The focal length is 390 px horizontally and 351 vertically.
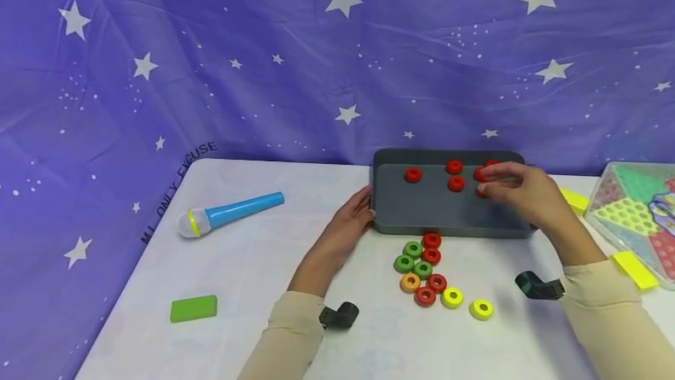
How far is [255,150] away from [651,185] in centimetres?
72.3

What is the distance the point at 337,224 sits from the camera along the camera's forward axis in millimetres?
580

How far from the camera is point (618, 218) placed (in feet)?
2.03

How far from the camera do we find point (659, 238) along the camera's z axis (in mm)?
589

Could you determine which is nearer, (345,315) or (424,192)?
(345,315)

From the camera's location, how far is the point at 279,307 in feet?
1.68

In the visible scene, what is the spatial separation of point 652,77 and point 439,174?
1.131 ft

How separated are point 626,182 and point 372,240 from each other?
0.46 m

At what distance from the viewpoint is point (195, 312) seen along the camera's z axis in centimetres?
57.0

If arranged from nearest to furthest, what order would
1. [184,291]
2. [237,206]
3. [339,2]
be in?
[339,2]
[184,291]
[237,206]

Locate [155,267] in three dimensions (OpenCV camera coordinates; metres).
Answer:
(-0.286, 0.134, 0.630)

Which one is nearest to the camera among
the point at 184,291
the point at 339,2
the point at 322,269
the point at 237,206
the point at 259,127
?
the point at 339,2

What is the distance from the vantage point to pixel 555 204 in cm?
47.9

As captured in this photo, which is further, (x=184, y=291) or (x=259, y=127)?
(x=259, y=127)

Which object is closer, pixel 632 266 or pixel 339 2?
pixel 339 2

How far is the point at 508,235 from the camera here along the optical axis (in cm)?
62.4

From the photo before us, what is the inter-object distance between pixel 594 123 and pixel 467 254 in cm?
31.4

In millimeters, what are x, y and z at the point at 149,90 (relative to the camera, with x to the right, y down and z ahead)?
(-301, -176, 621)

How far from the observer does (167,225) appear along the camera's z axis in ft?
2.23

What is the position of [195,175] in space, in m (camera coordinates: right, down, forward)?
(-0.270, -0.030, 0.748)

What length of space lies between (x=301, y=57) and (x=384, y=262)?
14.35 inches

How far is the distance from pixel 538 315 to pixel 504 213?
18.0cm

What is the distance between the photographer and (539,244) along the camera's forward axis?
61.2 cm
